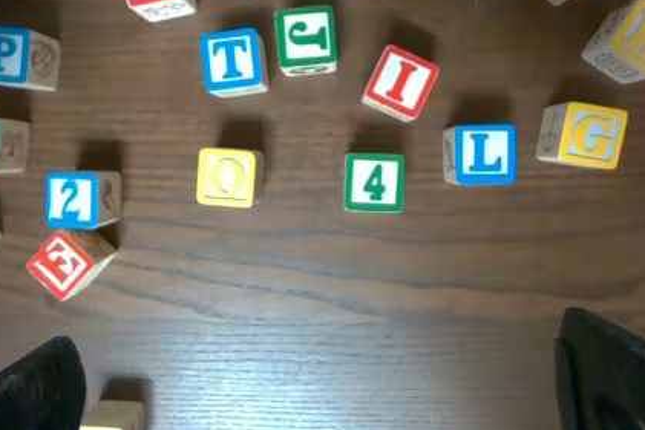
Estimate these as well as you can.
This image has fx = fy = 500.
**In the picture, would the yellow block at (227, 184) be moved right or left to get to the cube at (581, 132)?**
right

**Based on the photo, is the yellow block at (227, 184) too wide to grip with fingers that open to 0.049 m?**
nope

